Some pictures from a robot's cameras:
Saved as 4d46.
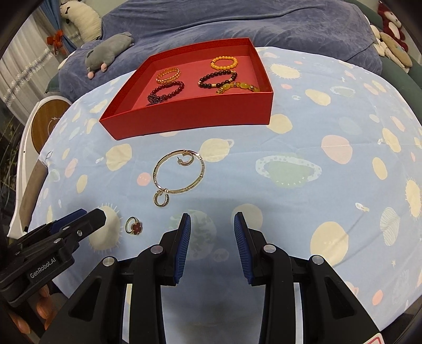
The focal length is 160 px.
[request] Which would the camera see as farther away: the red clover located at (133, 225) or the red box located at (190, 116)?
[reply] the red box
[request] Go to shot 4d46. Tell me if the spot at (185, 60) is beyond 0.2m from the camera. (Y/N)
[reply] Y
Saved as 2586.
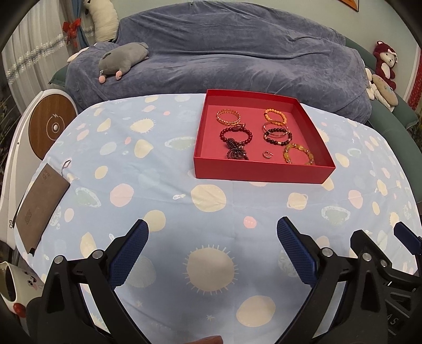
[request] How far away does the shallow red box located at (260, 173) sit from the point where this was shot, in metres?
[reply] 0.245m
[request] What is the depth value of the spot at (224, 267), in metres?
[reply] 0.183m
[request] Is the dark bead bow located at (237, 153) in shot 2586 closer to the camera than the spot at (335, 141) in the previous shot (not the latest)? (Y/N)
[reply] N
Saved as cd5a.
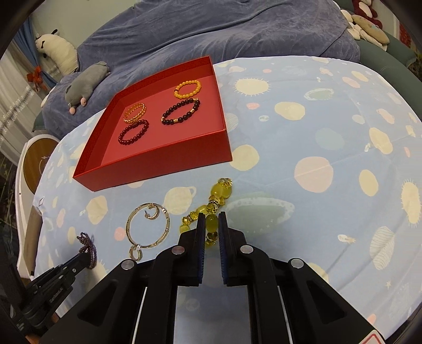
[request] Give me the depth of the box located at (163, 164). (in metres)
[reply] 0.180m
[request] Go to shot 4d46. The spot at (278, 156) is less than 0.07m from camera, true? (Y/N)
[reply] N
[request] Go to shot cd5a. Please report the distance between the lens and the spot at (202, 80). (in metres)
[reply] 0.302m
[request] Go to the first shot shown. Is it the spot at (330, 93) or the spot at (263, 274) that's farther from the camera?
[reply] the spot at (330, 93)
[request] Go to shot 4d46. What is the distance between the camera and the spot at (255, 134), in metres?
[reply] 0.186m
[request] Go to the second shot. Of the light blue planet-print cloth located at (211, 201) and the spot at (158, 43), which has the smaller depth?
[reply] the light blue planet-print cloth located at (211, 201)
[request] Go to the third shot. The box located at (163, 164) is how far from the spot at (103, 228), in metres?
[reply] 0.131m
